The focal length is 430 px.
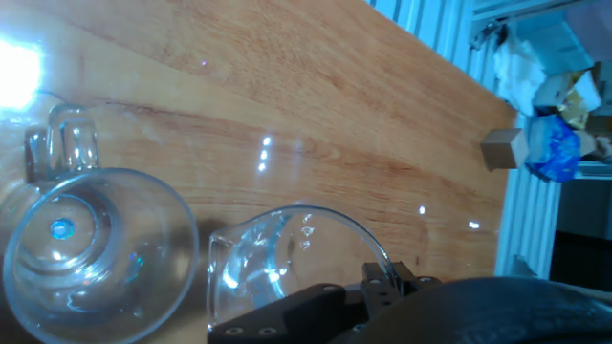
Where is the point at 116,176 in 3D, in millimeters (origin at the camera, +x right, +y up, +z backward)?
(-102, -1, -226)

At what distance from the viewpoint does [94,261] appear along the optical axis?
316mm

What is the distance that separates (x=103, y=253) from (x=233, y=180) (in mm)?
132

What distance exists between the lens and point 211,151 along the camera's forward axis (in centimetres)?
39.5

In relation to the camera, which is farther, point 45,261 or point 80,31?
point 80,31

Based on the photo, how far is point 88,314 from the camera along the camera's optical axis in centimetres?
24.6

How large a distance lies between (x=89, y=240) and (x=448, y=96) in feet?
1.688

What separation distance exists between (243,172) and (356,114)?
0.170 metres

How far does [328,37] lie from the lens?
0.484 meters

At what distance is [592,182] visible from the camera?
6.341 feet

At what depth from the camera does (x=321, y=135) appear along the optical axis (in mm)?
483

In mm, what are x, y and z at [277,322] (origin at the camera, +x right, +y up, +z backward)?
(-9, -38, -112)

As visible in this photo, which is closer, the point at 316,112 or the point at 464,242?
the point at 316,112

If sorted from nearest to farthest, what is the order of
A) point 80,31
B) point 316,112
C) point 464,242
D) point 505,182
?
1. point 80,31
2. point 316,112
3. point 464,242
4. point 505,182

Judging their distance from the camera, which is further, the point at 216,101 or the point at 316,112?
the point at 316,112

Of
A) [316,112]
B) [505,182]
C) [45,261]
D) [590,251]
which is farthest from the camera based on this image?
[590,251]

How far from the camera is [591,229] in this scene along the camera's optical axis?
1869 millimetres

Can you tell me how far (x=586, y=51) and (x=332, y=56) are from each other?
50.4cm

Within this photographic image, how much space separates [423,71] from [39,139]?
0.469 meters

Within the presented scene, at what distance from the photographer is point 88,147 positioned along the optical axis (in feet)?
0.792

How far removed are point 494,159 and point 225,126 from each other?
0.491 m

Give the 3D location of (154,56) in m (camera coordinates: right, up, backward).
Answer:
(-0.130, 0.097, -0.359)

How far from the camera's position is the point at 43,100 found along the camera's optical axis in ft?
1.013
